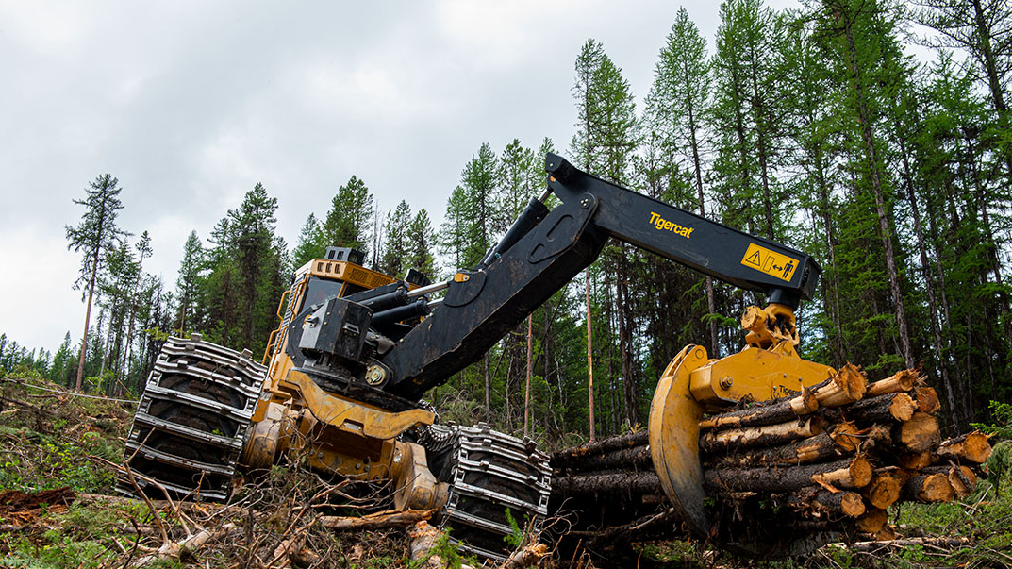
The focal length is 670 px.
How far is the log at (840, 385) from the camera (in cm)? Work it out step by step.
Opposite edges: (820, 406), (860, 371)
Physical size ~ 30.5 cm
Apparent size = sqrt((860 - 820)**2 + (406 - 371)**2) = 53 px
Distance = focal length * physical size / apparent size = 670 * 30.5 / 53 = 385.6 cm
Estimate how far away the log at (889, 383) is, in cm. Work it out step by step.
Opposite edges: (867, 386), (919, 378)
Physical size ~ 29.1 cm
Apparent size = sqrt((919 - 867)**2 + (386 - 378)**2) = 53 px
Distance = focal length * physical size / apparent size = 670 * 29.1 / 53 = 367.9 cm
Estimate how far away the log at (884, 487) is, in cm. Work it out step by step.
Opposite edges: (898, 467), (874, 506)
Physical size ~ 26.0 cm
Apparent size = sqrt((898 - 874)**2 + (506 - 467)**2) = 46 px
Distance = focal length * physical size / apparent size = 670 * 26.0 / 46 = 378.7 cm
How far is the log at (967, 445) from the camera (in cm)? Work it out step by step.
Opposite edges: (940, 444), (991, 453)
Physical size ~ 29.2 cm
Apparent size = sqrt((991 - 940)**2 + (453 - 444)**2) = 52 px
Distance = focal length * physical size / apparent size = 670 * 29.2 / 52 = 376.2 cm
